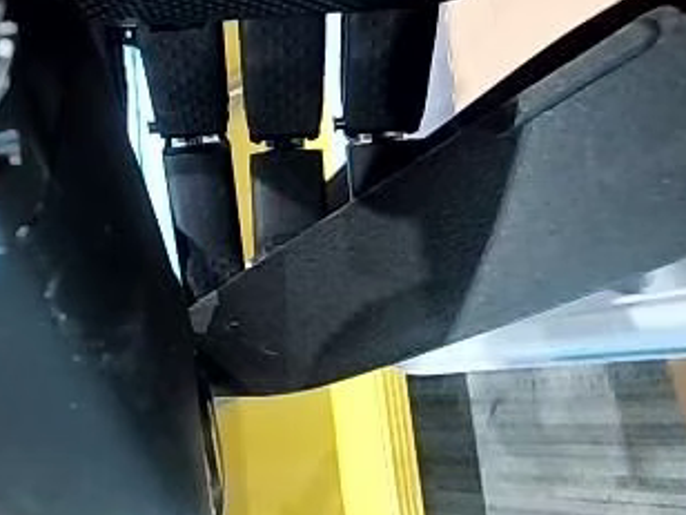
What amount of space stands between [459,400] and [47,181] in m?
1.00

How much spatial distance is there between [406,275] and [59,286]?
0.05 meters

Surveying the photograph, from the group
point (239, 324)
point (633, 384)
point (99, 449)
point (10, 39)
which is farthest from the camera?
point (633, 384)

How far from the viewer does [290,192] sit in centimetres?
12.7

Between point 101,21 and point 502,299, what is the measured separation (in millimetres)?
60

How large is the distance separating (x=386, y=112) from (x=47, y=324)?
0.08 metres

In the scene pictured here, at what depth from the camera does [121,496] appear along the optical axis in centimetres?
7.6

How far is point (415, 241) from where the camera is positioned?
88 millimetres

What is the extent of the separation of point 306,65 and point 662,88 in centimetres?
5.6

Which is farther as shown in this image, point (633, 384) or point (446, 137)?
point (633, 384)

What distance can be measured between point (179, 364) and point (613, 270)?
0.05 metres

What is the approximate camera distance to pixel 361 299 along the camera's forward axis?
9.4 cm

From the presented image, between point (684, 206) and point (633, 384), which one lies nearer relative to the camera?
point (684, 206)

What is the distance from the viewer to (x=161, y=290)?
7.1 centimetres

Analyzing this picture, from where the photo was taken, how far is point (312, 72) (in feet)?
0.39

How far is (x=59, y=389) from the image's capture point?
0.06 metres

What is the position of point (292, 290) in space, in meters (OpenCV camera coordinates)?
(-0.007, 0.005, 0.096)

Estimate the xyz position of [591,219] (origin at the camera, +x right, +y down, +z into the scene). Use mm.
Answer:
(28, -4, 86)

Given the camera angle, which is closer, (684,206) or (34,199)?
(34,199)

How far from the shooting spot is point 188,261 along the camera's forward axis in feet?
0.41

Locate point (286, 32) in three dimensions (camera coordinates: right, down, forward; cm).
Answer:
(-1.0, -3.7, 11.2)

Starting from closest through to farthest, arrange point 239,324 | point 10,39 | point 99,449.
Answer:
1. point 10,39
2. point 99,449
3. point 239,324

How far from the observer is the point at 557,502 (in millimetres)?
902
